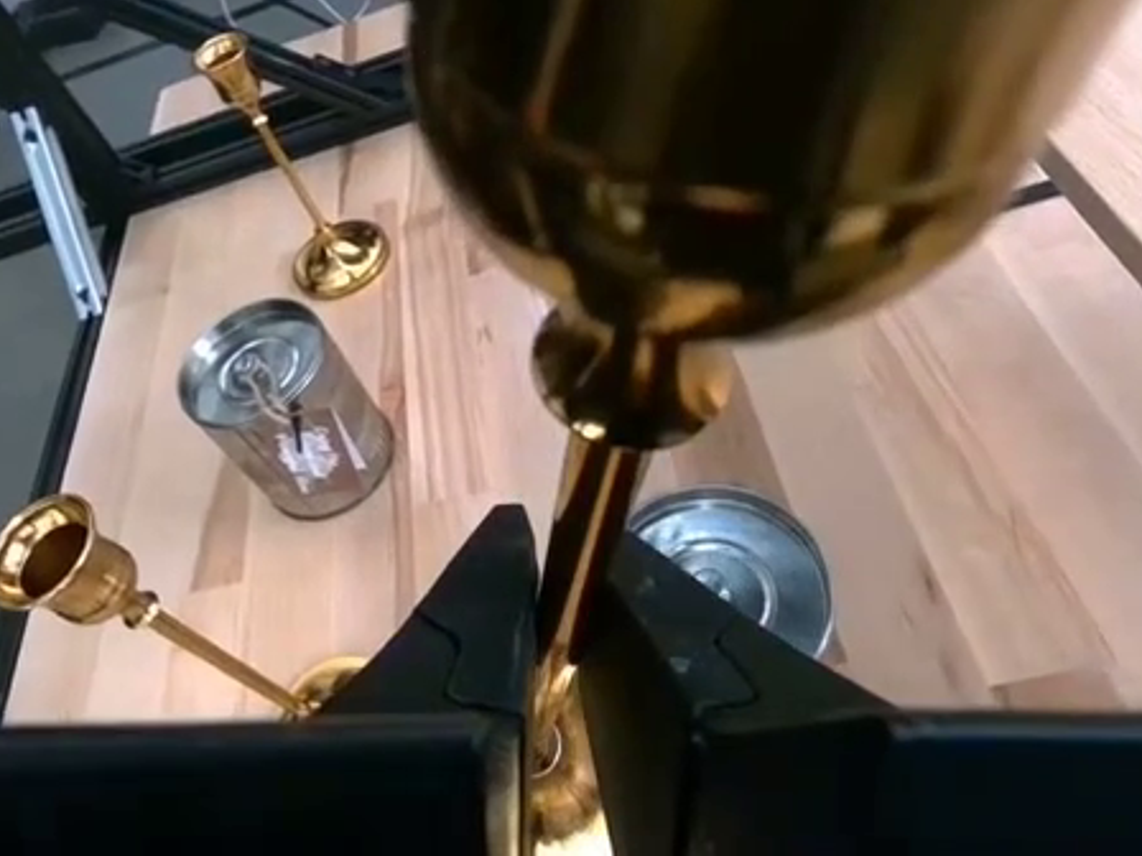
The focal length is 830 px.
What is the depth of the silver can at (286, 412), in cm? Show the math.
Actual span ≈ 7.1 cm
Endpoints: (234, 463), (343, 359)
Span in pixels = sqrt((343 - 234)^2 + (463 - 359)^2) = 151 px
Depth = focal length * actual span / span in pixels = 830 * 7.1 / 151 = 39.0 cm
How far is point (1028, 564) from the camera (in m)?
0.323
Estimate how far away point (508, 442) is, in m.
0.430
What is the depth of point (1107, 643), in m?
0.300
